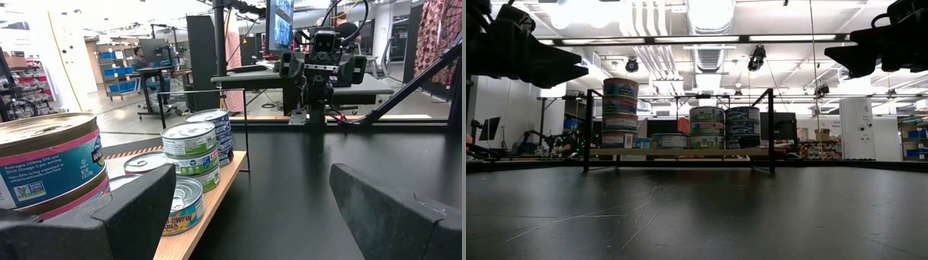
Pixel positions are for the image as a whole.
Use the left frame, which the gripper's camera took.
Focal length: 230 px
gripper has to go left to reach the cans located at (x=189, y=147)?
yes

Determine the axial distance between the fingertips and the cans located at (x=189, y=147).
21.5 cm in the pointing direction.

